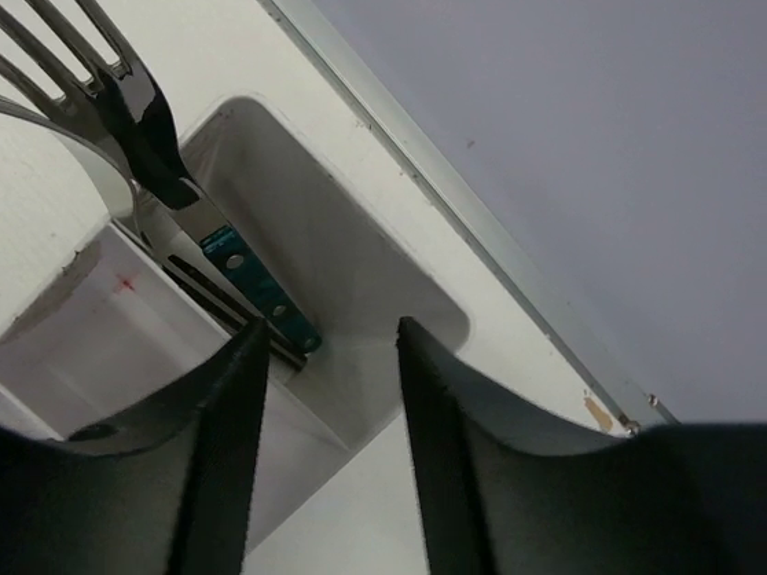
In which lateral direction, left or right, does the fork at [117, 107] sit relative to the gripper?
left
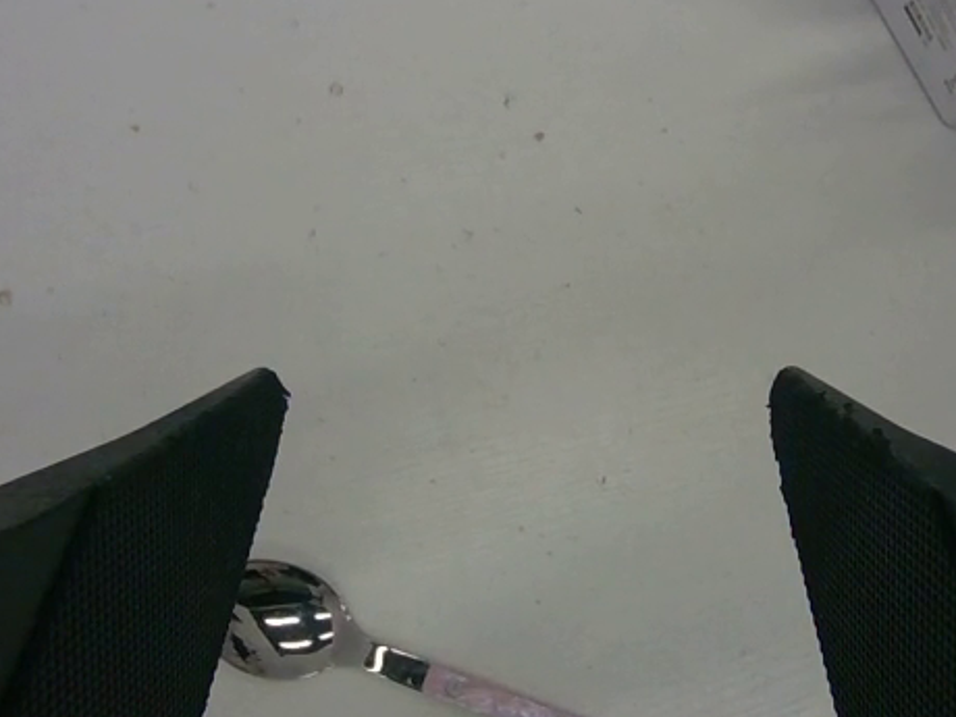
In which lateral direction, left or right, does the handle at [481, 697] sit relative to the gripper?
left
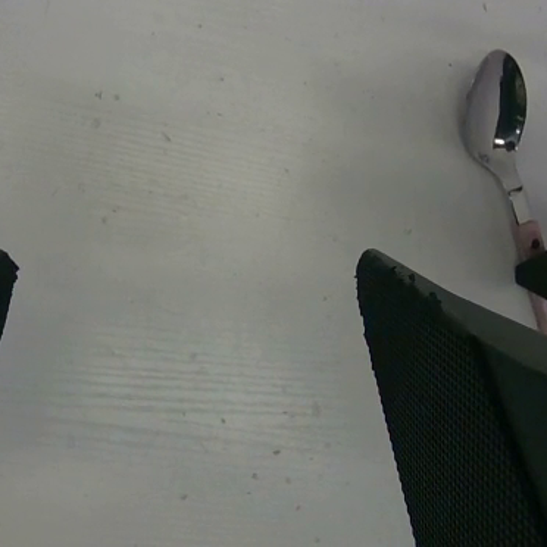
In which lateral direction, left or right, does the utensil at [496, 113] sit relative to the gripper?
right
